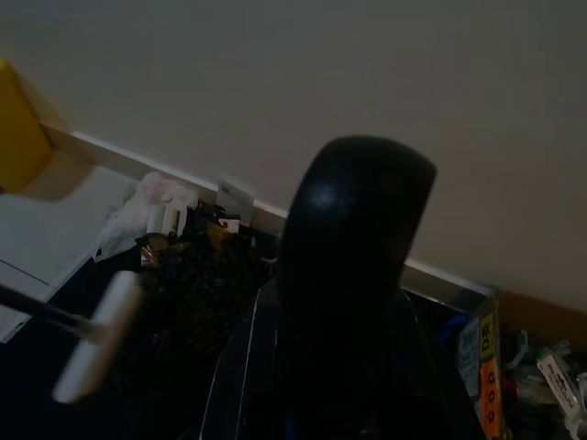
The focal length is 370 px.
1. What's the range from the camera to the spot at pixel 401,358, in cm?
around 6.8 cm
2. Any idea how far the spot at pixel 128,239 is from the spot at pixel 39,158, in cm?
around 34.7 cm
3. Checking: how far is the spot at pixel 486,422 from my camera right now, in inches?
around 19.0 in
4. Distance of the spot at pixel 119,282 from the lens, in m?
around 0.463 m
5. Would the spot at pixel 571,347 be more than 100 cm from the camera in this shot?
no
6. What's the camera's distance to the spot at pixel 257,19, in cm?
around 45.2 cm
